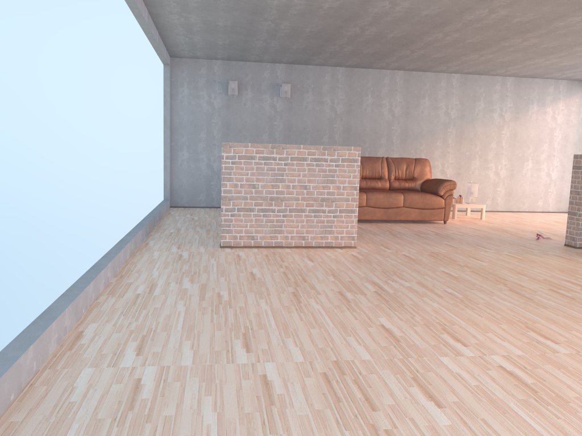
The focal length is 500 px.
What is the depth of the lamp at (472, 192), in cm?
836.3
